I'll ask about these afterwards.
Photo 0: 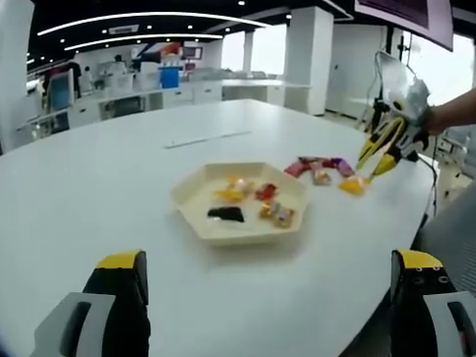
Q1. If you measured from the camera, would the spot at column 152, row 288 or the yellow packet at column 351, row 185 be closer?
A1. the spot at column 152, row 288

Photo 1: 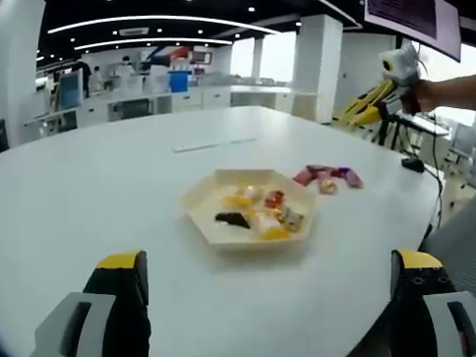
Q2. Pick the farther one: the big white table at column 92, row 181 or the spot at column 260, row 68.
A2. the spot at column 260, row 68

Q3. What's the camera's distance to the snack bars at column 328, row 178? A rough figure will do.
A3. 43 cm

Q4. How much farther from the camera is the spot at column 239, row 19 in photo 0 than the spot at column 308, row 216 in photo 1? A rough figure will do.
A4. 409 cm

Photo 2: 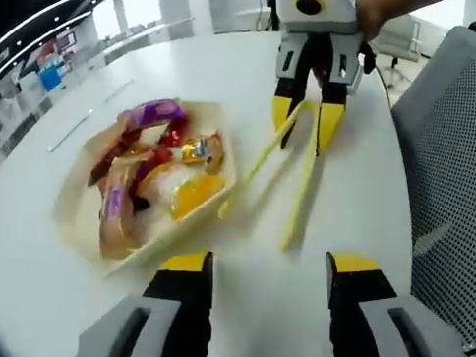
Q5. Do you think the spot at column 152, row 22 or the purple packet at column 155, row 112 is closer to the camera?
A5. the purple packet at column 155, row 112

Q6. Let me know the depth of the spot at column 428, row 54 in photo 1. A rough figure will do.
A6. 213 cm

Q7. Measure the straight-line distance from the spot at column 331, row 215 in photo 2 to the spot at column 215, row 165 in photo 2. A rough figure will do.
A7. 10 cm

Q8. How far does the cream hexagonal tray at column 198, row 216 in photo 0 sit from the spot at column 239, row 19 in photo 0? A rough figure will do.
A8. 593 cm

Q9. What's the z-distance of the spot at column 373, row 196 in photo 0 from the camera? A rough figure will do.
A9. 35 cm

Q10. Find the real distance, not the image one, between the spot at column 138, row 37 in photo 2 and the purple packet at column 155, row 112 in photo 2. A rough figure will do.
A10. 299 cm

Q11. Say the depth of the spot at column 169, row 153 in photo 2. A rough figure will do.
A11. 20 cm

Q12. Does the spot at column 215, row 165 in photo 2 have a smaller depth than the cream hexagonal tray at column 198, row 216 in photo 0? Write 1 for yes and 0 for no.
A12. 1

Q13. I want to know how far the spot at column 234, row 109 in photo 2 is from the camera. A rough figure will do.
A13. 26 cm

